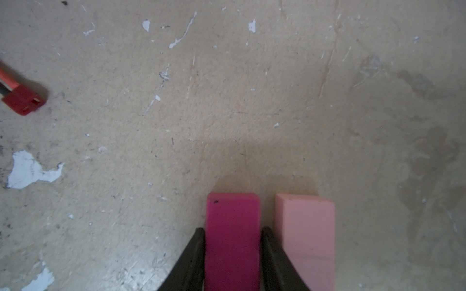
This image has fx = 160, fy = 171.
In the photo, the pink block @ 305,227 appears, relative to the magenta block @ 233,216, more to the right.
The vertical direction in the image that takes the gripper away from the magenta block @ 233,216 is down.
